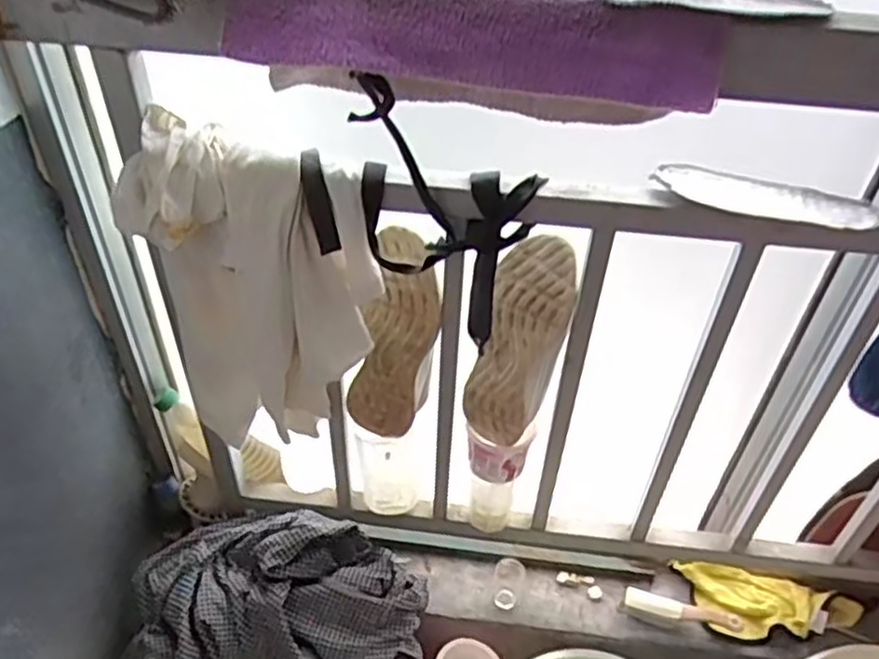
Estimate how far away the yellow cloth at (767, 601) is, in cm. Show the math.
Opposite edges: (669, 564), (864, 610)
True span ≈ 28.2 cm
Apparent span = √((864 − 669)² + (610 − 564)²) = 200 px
Focal length ≈ 730 px
Depth = focal length × true span / apparent span = 730 × 28.2 / 200 = 102.9 cm
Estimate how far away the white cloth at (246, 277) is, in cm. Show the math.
Opposite edges: (225, 127), (227, 445)
True span ≈ 31.5 cm
Apparent span = √((227 − 225)² + (445 − 127)²) = 318 px
Depth = focal length × true span / apparent span = 730 × 31.5 / 318 = 72.3 cm
